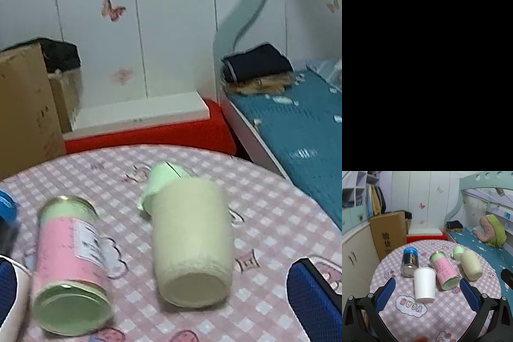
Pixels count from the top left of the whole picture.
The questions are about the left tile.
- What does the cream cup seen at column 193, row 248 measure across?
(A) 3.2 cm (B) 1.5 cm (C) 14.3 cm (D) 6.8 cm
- D
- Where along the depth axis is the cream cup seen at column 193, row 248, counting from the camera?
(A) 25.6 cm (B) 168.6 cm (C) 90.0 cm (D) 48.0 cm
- A
